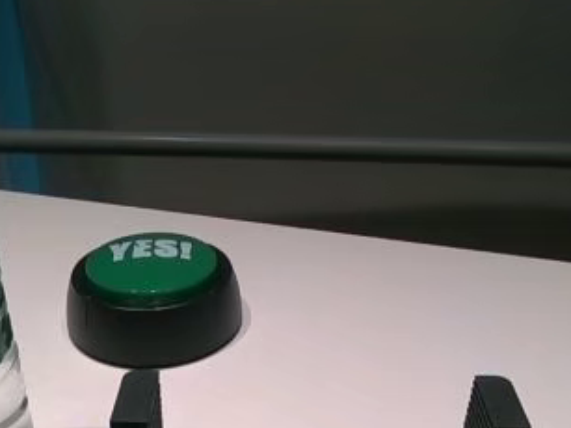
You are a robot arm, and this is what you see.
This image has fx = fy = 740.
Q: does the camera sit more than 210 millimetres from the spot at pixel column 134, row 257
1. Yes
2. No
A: 1
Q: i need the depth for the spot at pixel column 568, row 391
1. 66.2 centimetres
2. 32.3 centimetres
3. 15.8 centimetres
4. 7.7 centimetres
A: 2
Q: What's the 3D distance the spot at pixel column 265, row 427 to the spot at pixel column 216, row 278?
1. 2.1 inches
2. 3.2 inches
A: 2
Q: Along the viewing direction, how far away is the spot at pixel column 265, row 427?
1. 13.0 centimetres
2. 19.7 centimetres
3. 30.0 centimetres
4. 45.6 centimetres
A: 3
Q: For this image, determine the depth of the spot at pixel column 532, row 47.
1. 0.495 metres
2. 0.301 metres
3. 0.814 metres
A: 3
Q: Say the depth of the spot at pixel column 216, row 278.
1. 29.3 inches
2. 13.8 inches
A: 2
